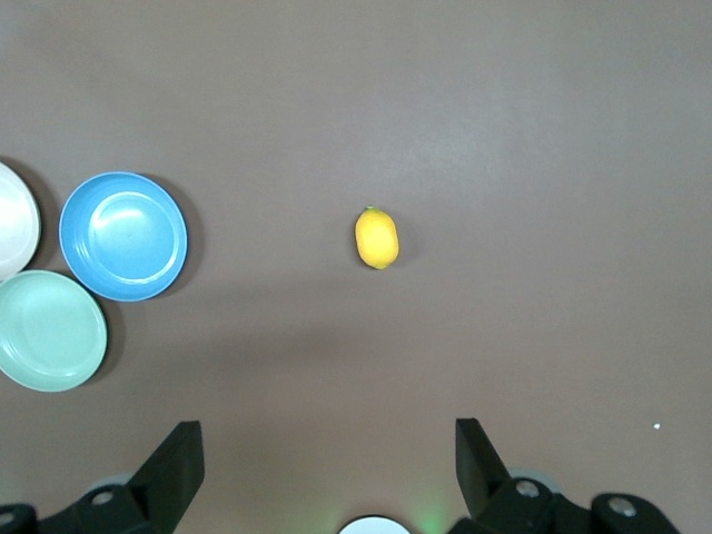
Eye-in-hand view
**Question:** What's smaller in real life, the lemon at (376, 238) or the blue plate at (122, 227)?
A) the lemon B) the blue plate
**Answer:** A

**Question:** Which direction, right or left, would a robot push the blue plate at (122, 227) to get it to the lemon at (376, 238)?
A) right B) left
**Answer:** A

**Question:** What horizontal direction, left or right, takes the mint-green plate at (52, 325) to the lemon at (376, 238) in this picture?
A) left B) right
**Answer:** B

